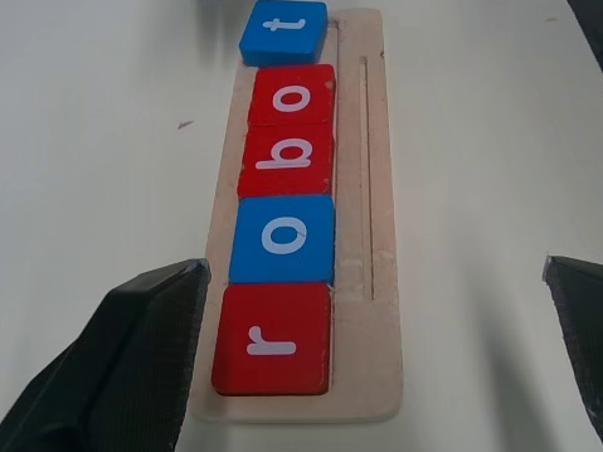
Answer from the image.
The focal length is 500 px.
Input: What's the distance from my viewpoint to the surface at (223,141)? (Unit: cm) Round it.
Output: 18 cm.
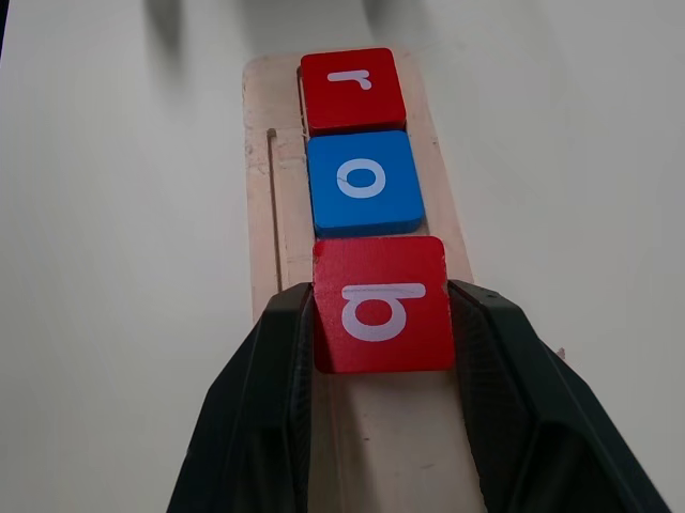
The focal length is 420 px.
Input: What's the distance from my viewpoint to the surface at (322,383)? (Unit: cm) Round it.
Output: 10 cm.
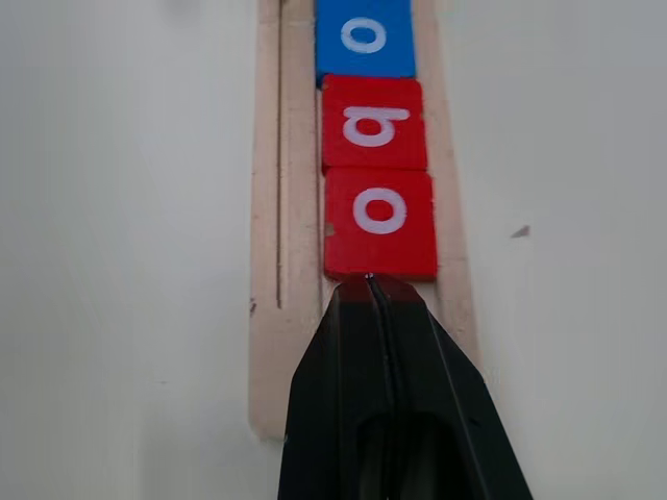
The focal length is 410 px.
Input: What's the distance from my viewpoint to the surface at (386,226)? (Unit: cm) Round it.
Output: 10 cm.
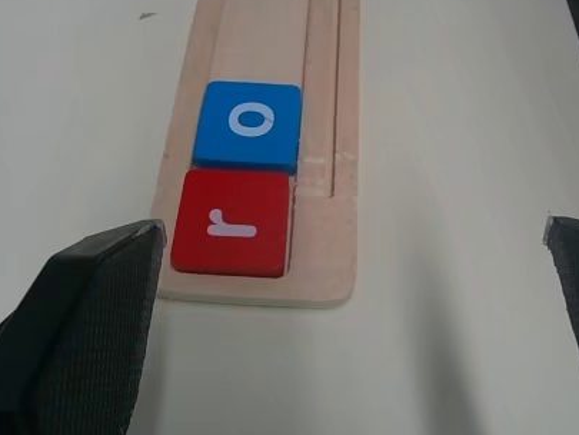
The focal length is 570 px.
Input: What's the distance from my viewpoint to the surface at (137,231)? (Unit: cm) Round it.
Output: 10 cm.
